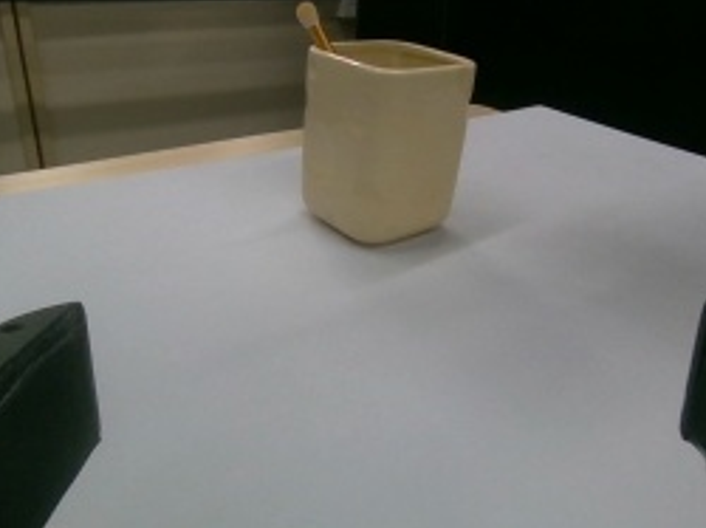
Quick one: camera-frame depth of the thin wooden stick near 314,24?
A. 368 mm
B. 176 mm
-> A. 368 mm
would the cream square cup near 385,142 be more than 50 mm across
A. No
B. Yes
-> B. Yes
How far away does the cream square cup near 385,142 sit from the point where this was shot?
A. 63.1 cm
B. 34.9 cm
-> B. 34.9 cm
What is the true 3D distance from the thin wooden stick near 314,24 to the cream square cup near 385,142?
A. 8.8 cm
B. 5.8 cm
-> A. 8.8 cm
